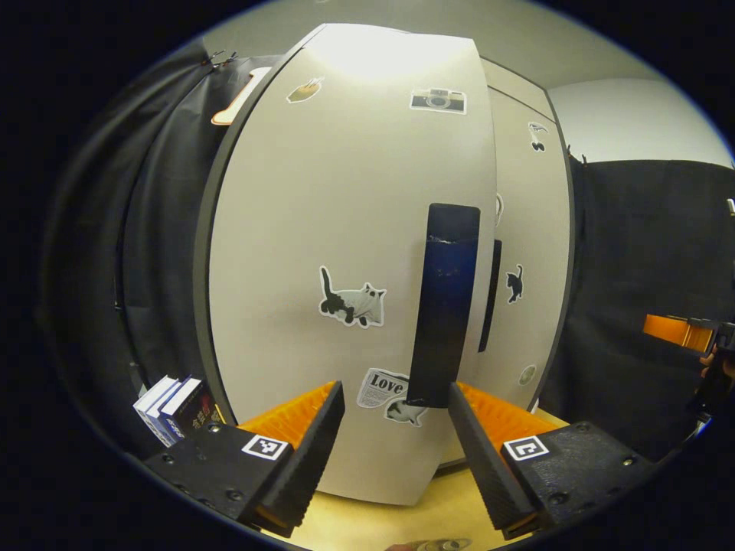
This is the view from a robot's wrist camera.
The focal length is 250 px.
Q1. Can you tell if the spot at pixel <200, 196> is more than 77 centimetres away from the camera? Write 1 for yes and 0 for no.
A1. 0

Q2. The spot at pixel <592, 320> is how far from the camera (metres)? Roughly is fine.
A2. Looks like 0.47 metres.

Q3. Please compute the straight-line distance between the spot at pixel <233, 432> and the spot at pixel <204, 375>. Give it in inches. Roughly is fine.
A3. I get 24 inches.

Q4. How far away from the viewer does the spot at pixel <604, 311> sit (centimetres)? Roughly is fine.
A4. About 45 centimetres from the camera.

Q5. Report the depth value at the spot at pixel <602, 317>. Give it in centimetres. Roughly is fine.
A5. 45 centimetres.

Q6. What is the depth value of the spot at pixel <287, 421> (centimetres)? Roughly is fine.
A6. I'd estimate 9 centimetres.

